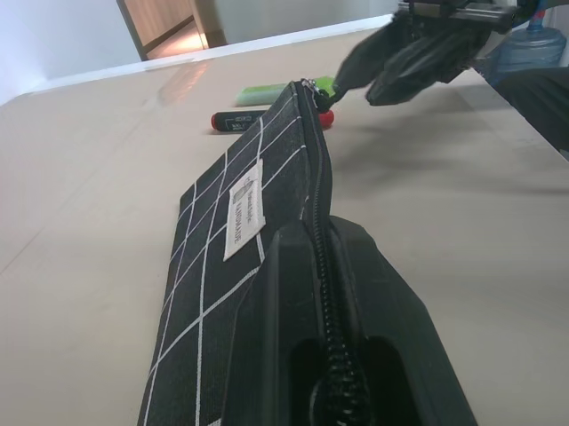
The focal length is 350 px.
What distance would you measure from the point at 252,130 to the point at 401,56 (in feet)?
0.33

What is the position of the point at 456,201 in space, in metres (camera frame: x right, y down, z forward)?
(0.109, -0.008, 0.221)

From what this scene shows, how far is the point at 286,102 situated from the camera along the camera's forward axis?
0.19 metres

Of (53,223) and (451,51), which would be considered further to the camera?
(53,223)

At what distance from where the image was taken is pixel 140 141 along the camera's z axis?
1.407 feet

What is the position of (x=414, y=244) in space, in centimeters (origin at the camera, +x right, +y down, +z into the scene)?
(7.5, 1.8, 20.2)

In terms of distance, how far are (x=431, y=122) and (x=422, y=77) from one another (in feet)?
0.37

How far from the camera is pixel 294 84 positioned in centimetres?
19.8

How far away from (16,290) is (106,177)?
5.90 inches

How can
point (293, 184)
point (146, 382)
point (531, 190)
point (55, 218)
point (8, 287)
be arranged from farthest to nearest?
point (55, 218) → point (8, 287) → point (531, 190) → point (146, 382) → point (293, 184)

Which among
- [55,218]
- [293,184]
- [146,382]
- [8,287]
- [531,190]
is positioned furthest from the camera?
[55,218]

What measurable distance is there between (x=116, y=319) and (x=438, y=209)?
0.21 meters

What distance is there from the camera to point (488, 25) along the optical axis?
207 millimetres

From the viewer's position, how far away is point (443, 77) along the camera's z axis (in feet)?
0.71

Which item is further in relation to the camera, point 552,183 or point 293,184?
point 552,183

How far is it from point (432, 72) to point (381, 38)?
0.06 meters

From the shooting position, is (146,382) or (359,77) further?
(359,77)

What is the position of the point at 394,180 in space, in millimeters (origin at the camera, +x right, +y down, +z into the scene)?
(78, -24, 251)

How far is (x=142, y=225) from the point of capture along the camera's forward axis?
286mm

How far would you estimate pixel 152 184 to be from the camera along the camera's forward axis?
33.8 cm

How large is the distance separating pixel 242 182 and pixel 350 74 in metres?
0.12

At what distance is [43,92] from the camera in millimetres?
819

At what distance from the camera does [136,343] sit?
0.20m
